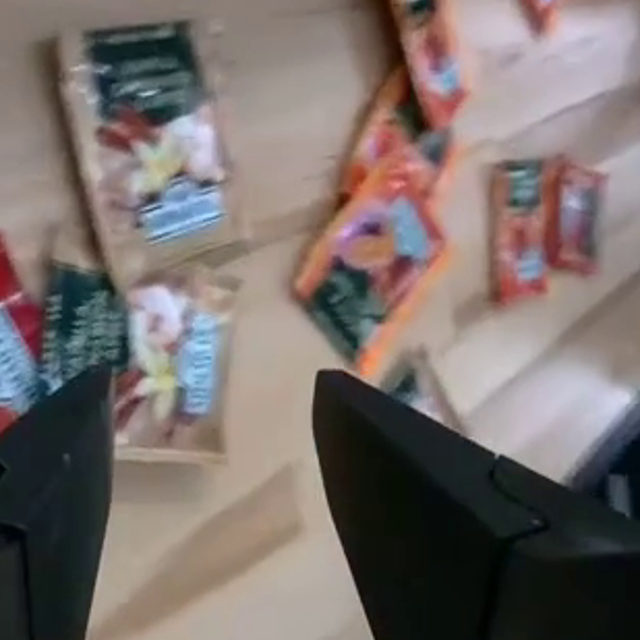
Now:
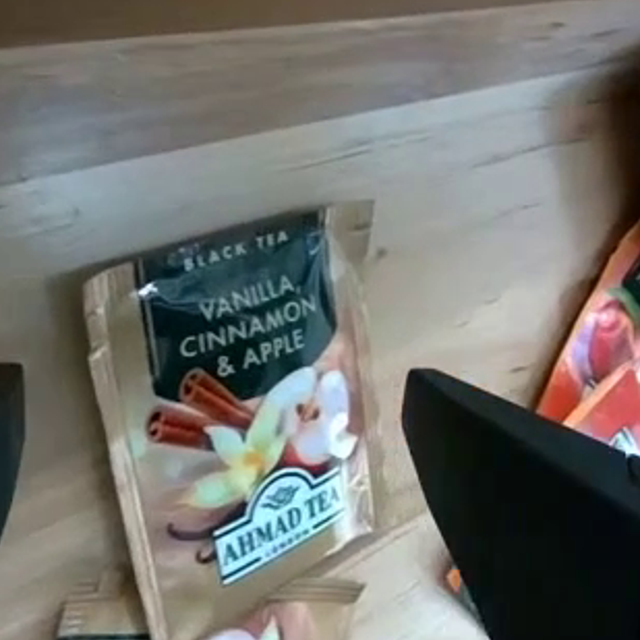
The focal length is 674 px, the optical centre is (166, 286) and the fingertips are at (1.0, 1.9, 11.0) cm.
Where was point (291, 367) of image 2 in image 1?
[178, 113]
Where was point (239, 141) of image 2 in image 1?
out of view
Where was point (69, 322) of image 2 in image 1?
[48, 65]
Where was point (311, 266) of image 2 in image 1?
[187, 53]
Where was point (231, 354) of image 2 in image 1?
[143, 99]
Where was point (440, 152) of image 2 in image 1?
[263, 2]
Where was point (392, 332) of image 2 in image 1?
[242, 112]
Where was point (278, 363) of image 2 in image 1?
[171, 108]
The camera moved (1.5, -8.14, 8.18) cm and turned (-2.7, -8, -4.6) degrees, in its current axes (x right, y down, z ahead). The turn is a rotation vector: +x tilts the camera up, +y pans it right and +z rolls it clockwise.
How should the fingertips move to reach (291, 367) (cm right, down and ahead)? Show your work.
Same point in image 1: (178, 113)
Lens distortion: small
With the camera's turn undone = (178, 113) rotated by (2.7, 8, 4.6) degrees = (289, 81)
Shift in y = 81 - 367 = -286 px
Pixels from centre = 81 - 286 = -205 px
Depth = (focal length * move down - pixels from centre * move ahead) / shift = (674 * (-8.14) - (-205) * 8.18) / (-286) = (-5486.36 - (-1676.9)) / (-286) = -3809.46 / (-286) = 13.3 cm
Right of the camera = (x - centre x) * depth / focal length = (291 - 166) * 13.3 / 674 = 2.5 cm
Down from the camera = (y - centre y) * depth / focal length = (367 - 286) * 13.3 / 674 = 1.6 cm
Offset = (right, down, depth) - fingertips = (2.5, 1.6, 13.3) - (1.0, 1.9, 11.0) = (1.5, -0.3, 2.3) cm
Between the fingers? no
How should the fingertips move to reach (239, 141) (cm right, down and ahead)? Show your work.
Same point in image 1: out of view, so can't triangulate
Estimated depth: about 12.5 cm
Right of the camera = (x - centre x) * depth / focal length = (239 - 166) * 12.5 / 674 = 1.4 cm
Down from the camera = (y - centre y) * depth / focal length = (141 - 286) * 12.5 / 674 = -2.7 cm
Offset = (right, down, depth) - fingertips = (1.4, -2.7, 12.5) - (1.0, 1.9, 11.0) = (0.4, -4.6, 1.5) cm
Between the fingers? no
